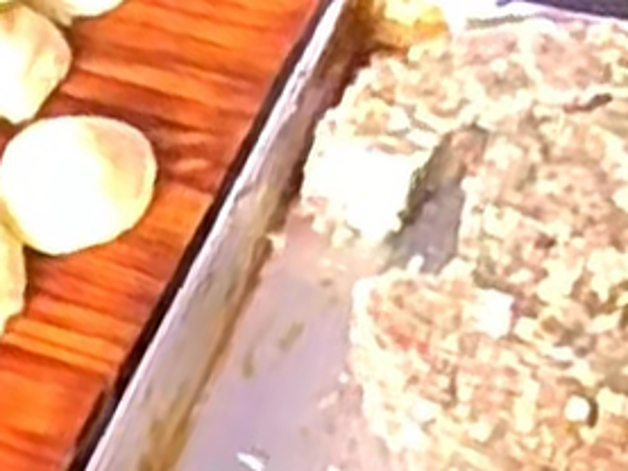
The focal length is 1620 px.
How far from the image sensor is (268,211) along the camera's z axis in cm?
85.3

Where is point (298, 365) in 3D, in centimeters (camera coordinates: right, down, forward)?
(-0.8, 6.5, 80.2)

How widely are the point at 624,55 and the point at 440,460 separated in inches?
10.67

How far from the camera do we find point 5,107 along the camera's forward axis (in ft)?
2.804

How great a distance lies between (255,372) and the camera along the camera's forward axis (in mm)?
797

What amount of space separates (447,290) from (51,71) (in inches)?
10.32

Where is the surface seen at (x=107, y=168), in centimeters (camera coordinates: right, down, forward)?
(-10.2, -3.3, 79.4)

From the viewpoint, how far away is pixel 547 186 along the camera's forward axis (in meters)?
0.807

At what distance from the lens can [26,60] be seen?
2.860 ft

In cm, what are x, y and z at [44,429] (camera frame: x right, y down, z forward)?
(-12.2, 8.8, 72.6)

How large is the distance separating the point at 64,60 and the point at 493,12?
9.63 inches

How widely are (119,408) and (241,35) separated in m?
0.270

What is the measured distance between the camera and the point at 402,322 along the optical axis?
0.745 metres

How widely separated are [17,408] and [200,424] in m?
0.093

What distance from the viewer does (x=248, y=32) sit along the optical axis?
3.016ft

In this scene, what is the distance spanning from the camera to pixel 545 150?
82.5cm

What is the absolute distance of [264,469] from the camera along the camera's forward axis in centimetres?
76.0
